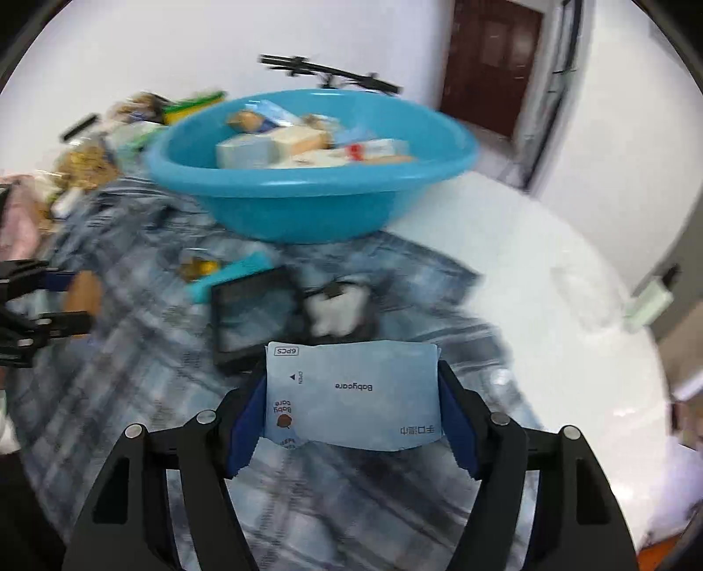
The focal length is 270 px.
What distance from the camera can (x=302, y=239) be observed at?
221 mm

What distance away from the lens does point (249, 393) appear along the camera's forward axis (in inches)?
3.40

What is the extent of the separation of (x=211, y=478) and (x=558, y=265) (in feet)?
1.207

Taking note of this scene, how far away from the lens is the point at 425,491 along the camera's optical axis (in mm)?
122

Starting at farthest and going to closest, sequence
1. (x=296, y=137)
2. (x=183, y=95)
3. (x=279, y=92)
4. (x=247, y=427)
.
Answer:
(x=183, y=95), (x=279, y=92), (x=296, y=137), (x=247, y=427)

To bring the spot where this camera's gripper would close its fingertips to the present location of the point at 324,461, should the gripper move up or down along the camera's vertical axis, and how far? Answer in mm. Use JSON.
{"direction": "down", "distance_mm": 61}

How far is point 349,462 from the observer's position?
136 millimetres

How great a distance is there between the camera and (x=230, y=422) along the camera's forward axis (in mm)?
71

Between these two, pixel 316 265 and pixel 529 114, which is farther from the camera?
pixel 529 114

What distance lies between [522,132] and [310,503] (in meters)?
3.756

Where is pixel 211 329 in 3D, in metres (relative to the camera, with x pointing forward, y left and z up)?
(0.159, 0.090, -0.023)

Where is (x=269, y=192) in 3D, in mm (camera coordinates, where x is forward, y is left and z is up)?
(134, 44, 54)

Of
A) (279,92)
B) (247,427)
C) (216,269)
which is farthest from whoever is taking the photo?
(279,92)

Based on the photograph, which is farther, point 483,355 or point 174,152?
point 174,152

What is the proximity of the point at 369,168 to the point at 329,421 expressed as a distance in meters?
0.132

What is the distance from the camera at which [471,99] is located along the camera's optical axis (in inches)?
108.96

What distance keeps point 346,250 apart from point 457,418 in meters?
0.182

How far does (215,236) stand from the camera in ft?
0.792

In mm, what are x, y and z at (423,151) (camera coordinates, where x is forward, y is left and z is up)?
(282, -87, 170)

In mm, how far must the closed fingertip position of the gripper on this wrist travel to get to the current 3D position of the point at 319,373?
31

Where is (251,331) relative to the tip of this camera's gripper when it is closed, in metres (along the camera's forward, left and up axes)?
(0.052, 0.071, 0.010)

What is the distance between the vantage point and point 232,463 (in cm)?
6.1

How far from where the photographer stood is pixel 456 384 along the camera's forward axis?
9.3 centimetres

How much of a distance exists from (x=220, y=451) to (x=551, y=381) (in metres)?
0.234

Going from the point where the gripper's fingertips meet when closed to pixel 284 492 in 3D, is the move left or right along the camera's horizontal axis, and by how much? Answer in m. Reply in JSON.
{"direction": "left", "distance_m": 0.036}

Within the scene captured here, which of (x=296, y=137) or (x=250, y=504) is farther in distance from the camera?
(x=296, y=137)

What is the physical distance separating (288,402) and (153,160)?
212mm
